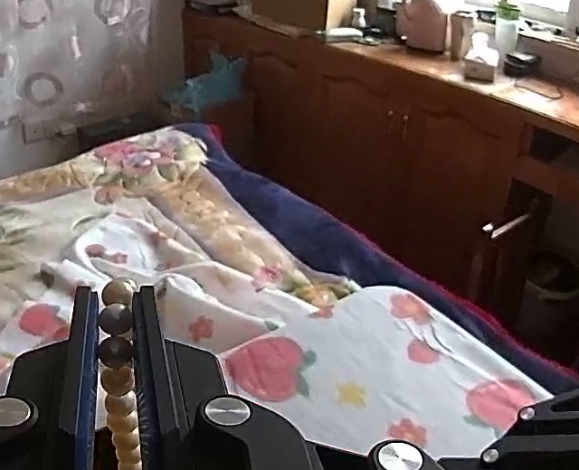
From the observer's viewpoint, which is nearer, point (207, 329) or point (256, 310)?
point (207, 329)

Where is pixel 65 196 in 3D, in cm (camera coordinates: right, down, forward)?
(-53.6, -8.9, 126.0)

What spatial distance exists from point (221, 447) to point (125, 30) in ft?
7.349

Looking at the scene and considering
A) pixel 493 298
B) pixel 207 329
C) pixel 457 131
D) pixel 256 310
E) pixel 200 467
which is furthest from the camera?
pixel 457 131

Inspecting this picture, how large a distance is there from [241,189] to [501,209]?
2.375 ft

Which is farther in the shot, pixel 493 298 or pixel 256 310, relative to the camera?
pixel 493 298

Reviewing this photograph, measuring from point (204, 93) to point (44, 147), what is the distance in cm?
71.5

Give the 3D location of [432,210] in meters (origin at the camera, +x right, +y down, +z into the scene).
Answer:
(0.437, -0.064, 1.644)

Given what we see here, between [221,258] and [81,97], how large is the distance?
1.319m

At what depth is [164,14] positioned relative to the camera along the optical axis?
2.158m

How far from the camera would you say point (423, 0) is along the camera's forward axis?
165.2cm

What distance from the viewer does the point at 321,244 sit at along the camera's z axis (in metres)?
1.193

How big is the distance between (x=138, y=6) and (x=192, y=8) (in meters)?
0.253

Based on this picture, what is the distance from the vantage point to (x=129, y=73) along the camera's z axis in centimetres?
215.8

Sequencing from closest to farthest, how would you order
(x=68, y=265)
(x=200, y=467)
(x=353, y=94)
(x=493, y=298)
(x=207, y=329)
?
(x=200, y=467), (x=207, y=329), (x=68, y=265), (x=493, y=298), (x=353, y=94)

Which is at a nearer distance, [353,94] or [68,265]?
[68,265]

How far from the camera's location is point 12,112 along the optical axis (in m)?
1.901

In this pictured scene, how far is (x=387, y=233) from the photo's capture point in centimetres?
180.4

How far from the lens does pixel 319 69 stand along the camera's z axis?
180.0 centimetres

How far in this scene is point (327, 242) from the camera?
119.7cm

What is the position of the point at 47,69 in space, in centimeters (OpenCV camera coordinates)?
(-91.0, -63.6, 191.4)

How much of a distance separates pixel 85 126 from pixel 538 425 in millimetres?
2162

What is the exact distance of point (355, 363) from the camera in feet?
1.704
